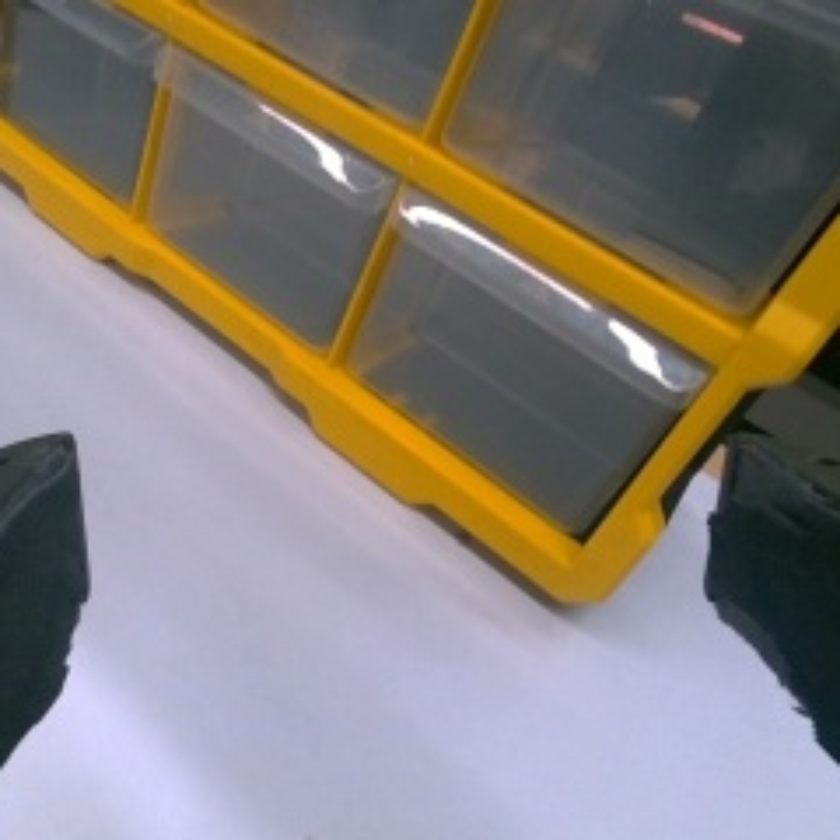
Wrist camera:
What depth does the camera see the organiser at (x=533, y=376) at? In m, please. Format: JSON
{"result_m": 0.260}
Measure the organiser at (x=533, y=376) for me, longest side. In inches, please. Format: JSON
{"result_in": 4.4}
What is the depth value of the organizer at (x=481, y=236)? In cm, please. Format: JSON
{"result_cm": 25.1}
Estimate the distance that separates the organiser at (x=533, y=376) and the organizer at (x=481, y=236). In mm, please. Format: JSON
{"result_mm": 51}
